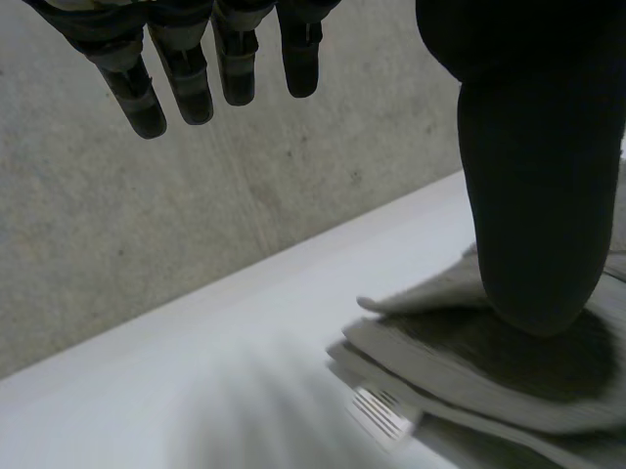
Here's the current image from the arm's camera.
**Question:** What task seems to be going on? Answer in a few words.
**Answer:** Handling a folded cloth

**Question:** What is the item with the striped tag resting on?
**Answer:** It is resting on a white surface.

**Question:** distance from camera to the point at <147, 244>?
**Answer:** Depth: 57.9 centimetres.

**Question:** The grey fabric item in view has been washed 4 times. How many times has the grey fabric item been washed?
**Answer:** It has been washed 4 times.

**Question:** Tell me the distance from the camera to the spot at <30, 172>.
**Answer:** It's roughly 51.3 centimetres from the lens.

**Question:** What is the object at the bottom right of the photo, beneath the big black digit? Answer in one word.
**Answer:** Cloth

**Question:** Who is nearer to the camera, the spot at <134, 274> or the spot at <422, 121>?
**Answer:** the spot at <134, 274>

